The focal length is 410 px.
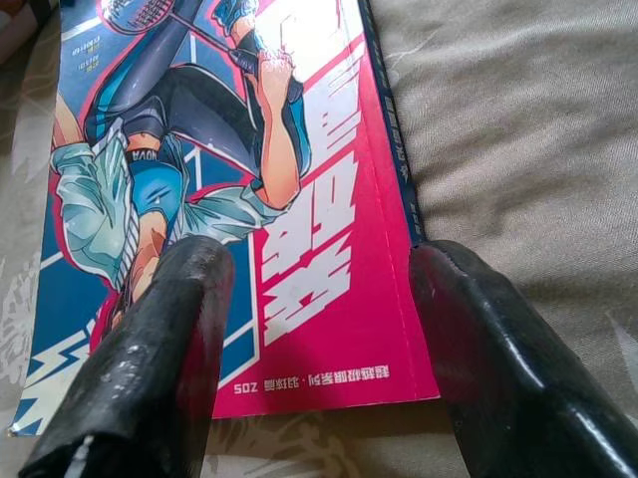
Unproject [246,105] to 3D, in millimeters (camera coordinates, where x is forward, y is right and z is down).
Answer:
(143, -25, -47)

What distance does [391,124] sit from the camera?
0.119 meters

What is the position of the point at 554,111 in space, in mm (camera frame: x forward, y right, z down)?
(102, 62, -32)

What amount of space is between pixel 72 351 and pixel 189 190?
0.080 metres

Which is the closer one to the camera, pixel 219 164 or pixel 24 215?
pixel 219 164

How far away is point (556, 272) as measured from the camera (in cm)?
9.1

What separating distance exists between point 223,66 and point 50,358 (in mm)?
133

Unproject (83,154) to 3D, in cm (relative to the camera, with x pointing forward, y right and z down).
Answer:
(17.7, -10.4, -3.6)

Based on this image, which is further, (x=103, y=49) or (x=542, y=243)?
(x=103, y=49)

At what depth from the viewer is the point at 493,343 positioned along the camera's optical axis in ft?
0.210

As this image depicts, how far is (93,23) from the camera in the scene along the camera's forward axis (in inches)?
8.08

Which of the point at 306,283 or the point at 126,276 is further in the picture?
the point at 126,276

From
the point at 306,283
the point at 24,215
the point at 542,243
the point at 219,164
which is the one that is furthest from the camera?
the point at 24,215

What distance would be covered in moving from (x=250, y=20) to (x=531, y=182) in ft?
0.391

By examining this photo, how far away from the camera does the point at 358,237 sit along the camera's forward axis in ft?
0.387

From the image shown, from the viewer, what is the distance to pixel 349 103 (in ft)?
0.413

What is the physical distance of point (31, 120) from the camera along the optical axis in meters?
0.213

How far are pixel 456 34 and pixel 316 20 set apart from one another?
1.94 inches

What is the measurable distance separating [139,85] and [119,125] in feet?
0.064

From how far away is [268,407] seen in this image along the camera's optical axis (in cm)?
11.0

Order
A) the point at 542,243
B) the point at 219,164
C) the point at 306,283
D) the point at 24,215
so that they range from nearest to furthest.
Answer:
the point at 542,243 < the point at 306,283 < the point at 219,164 < the point at 24,215

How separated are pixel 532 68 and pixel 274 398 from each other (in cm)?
11.5

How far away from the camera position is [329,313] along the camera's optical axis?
11.3 cm
